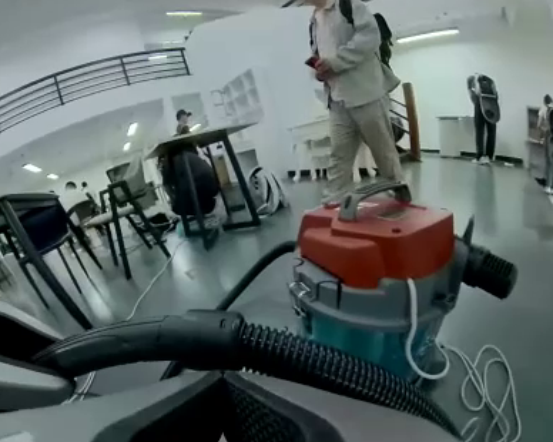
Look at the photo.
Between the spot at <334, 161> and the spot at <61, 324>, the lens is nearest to the spot at <61, 324>.
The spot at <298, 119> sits 10.7 ft from the camera.
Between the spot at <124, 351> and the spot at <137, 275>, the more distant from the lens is the spot at <137, 275>.
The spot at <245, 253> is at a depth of 4.2 ft.
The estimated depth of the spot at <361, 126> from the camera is 4.3 ft.
